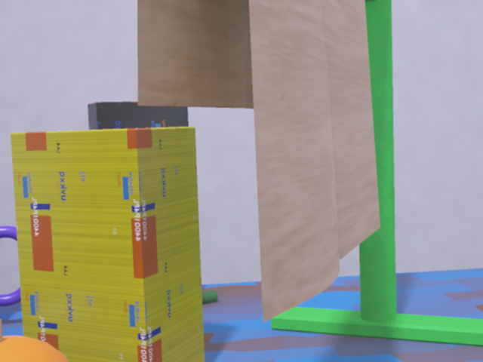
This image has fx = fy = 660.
Where along the depth axis is the point at x=380, y=173, counting from the camera in m?
Measured from the camera, the point at x=380, y=173 is 0.47 meters away.

What's the depth of the point at x=127, y=59 in this frame in m?
Judging by eye, the point at x=127, y=59 is 3.00 meters from the camera.

How far is the point at x=304, y=264 from where the picture was taken in m?
The z-distance from the camera to the point at x=304, y=264 is 0.21 meters.

Which one's further back, the point at x=161, y=348 or the point at x=454, y=145?
Given the point at x=161, y=348 and the point at x=454, y=145, the farther one from the lens is the point at x=454, y=145.

What's the range from the camera to the point at x=1, y=74 in m?
The point at x=1, y=74 is at a depth of 3.14 meters.

Report the depth value at the point at x=409, y=262. Measure in m.
The distance from the camera to the point at x=409, y=262 is 2.81 meters.

